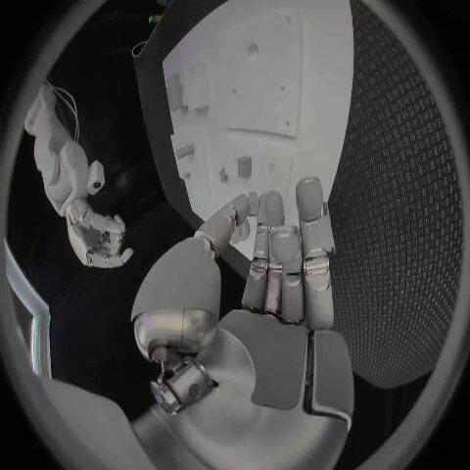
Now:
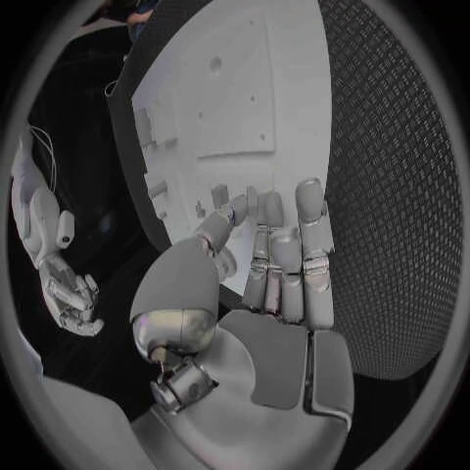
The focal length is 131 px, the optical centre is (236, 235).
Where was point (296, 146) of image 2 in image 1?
[314, 137]
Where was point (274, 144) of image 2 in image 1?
[297, 131]
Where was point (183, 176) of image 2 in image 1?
[211, 143]
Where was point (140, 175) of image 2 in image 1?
[166, 136]
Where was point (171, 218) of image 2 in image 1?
[194, 180]
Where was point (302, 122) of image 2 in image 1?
[322, 118]
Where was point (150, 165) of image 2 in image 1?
[178, 128]
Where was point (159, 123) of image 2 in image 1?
[192, 91]
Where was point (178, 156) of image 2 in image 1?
[208, 123]
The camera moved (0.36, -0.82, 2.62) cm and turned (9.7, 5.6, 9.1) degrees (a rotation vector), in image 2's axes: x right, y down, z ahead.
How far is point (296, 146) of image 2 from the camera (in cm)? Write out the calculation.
Match in image 1: (314, 137)
Lens distortion: too large to triangulate
Depth ≈ 10.2 cm
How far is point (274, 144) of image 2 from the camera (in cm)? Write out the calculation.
Match in image 1: (297, 131)
Lens distortion: too large to triangulate
Depth ≈ 11.2 cm
